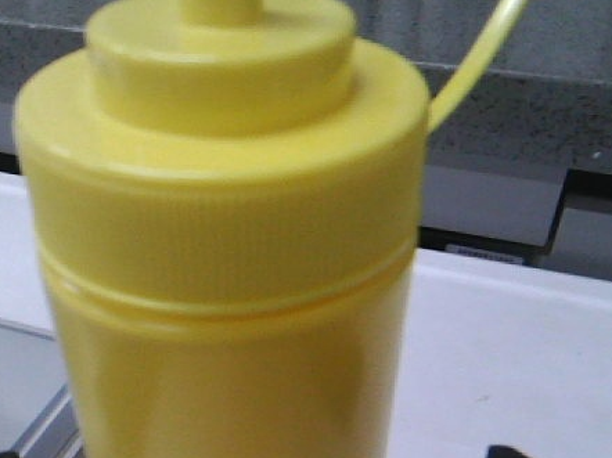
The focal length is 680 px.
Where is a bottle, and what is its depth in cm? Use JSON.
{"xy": [223, 157], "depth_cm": 8.4}
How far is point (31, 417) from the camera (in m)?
0.22
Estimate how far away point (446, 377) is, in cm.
28.6
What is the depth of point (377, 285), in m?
0.10
